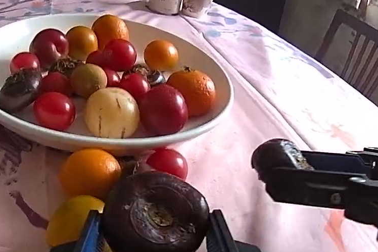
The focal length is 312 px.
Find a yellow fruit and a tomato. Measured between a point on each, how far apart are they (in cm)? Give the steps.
Yellow fruit: at (72, 225), depth ≈ 14.0 cm
Tomato: at (168, 162), depth ≈ 20.3 cm
Difference in the image plane ≈ 5.4 cm
Depth difference = 20.3 − 14.0 = 6.3 cm
Distance = √(difference in the image plane² + depth difference²) = √(5.4² + 6.3²) = 8.3 cm
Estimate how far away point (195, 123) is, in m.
0.262
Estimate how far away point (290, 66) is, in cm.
46.3
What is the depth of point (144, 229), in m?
0.108
